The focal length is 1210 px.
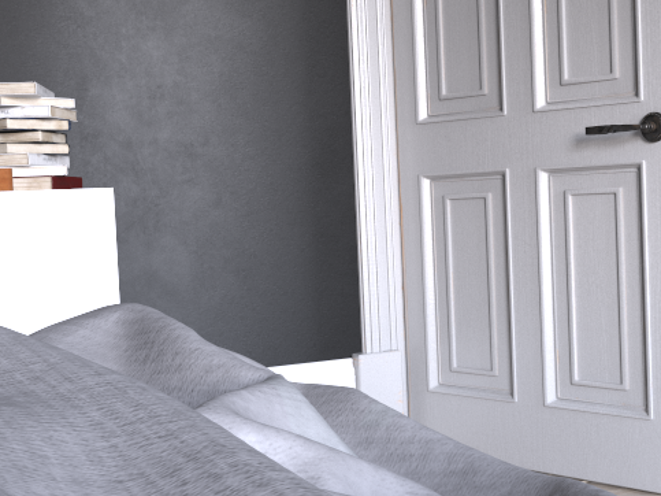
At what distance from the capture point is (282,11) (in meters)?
3.77

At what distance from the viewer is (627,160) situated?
3228 mm

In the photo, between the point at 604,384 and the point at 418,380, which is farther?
the point at 418,380

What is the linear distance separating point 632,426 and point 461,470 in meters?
2.45

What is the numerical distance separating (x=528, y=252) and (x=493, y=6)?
29.3 inches

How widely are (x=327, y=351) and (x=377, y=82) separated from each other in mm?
872

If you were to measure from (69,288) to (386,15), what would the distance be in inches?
61.4

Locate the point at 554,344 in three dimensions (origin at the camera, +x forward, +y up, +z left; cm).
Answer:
(349, -28, -65)

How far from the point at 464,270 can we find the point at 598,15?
2.96 feet

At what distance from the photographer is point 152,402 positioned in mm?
747

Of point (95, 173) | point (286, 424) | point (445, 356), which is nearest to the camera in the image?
point (286, 424)

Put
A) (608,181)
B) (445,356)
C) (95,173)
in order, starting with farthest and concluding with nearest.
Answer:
(445,356), (95,173), (608,181)

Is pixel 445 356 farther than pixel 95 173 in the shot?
Yes

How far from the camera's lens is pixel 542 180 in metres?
3.47

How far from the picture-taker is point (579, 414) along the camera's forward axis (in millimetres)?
3409

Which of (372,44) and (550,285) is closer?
(550,285)

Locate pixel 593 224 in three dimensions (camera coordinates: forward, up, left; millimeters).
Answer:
(3358, 67, -736)

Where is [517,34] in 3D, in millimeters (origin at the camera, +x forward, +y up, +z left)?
(3504, 619, -545)

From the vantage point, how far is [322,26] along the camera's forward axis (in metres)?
3.82

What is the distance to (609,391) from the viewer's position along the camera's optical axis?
3.35 meters

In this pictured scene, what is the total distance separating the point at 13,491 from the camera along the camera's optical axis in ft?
1.95

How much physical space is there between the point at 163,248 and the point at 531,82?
118cm

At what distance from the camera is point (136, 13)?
358 cm
